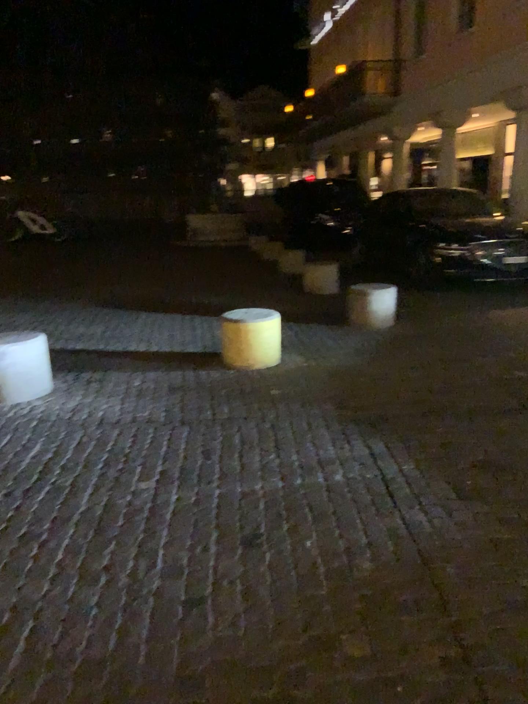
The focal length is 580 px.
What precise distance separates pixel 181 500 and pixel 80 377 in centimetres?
226

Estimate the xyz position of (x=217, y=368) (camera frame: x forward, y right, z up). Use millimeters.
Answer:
(4820, -376, -200)

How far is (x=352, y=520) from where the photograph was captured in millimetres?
2555

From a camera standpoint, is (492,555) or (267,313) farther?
(267,313)

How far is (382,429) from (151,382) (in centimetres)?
187

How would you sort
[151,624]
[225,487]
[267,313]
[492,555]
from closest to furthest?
1. [151,624]
2. [492,555]
3. [225,487]
4. [267,313]

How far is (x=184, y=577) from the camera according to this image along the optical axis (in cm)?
219

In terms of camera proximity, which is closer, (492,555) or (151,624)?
(151,624)

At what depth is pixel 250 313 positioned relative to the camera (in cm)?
497

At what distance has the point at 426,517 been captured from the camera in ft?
8.39

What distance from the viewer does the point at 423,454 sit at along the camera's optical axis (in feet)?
10.5

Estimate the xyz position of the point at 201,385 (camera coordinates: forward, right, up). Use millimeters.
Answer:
(4453, -473, -311)

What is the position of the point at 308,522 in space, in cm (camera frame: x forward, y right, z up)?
(255, 20, -78)

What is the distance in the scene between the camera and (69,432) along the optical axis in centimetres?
360

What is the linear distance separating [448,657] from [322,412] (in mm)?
2133

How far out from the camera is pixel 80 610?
2031 millimetres

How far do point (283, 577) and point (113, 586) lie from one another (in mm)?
630

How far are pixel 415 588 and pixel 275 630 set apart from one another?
545mm

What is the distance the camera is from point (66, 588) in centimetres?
214

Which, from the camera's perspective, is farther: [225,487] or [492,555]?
[225,487]

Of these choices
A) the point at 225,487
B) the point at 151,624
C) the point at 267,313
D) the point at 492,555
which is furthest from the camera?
the point at 267,313

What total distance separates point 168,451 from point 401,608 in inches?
65.6

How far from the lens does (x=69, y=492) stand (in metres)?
2.84
